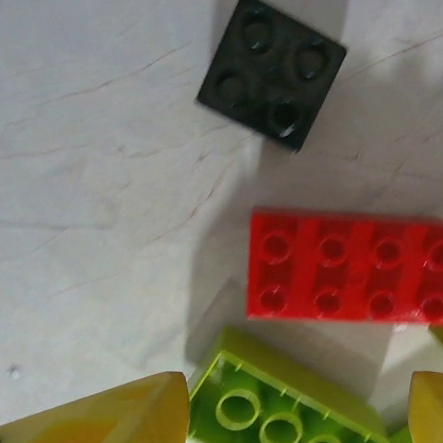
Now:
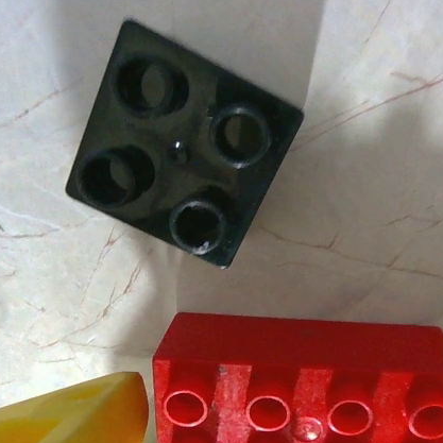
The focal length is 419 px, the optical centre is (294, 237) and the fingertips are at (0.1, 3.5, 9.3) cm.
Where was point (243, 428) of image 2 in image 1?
[312, 268]
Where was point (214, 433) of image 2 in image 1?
[291, 274]
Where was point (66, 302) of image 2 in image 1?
[163, 206]
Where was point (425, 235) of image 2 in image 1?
[419, 148]
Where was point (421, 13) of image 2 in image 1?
out of view
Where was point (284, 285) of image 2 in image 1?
[326, 187]
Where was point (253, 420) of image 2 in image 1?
[321, 258]
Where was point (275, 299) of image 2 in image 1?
[320, 197]
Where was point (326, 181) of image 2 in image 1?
[354, 111]
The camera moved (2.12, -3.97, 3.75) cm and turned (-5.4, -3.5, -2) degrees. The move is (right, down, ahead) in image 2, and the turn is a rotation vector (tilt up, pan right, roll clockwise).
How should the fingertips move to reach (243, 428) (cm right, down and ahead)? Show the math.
In image 1: (312, 268)
Lens distortion: small
Corrected for the turn = (312, 268) rotated by (5.4, 3.5, 2) degrees = (337, 230)
Shift in y = 230 - 428 = -198 px
Pixels from centre = 230 - 237 = -7 px
Depth = (focal length * move down - pixels from centre * move ahead) / shift = (419 * (-3.97) - (-7) * 3.75) / (-198) = (-1663.43 - (-26.25)) / (-198) = -1637.18 / (-198) = 8.3 cm
Right of the camera = (x - centre x) * depth / focal length = (243 - 294) * 8.3 / 419 = -1.0 cm
Down from the camera = (y - centre y) * depth / focal length = (428 - 237) * 8.3 / 419 = 3.8 cm
From the fingertips = (right, down, depth) - fingertips = (-1.0, 3.8, 8.3) - (0.1, 3.5, 9.3) = (-1.1, 0.3, -1.0) cm
Would closing now pinch that exact spot? yes
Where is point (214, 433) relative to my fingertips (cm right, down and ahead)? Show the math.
In image 1: (291, 274)
Lens distortion: small
Corrected for the turn = (291, 274) rotated by (5.4, 3.5, 2) degrees = (316, 235)
Shift in y = 235 - 433 = -198 px
Pixels from centre = 235 - 237 = -2 px
Depth = (focal length * move down - pixels from centre * move ahead) / shift = (419 * (-3.97) - (-2) * 3.75) / (-198) = (-1663.43 - (-7.5)) / (-198) = -1655.93 / (-198) = 8.4 cm
Right of the camera = (x - centre x) * depth / focal length = (214 - 294) * 8.4 / 419 = -1.6 cm
Down from the camera = (y - centre y) * depth / focal length = (433 - 237) * 8.4 / 419 = 3.9 cm
From the fingertips = (right, down, depth) - fingertips = (-1.6, 3.9, 8.4) - (0.1, 3.5, 9.3) = (-1.7, 0.4, -0.9) cm
Would closing now pinch that exact spot? yes
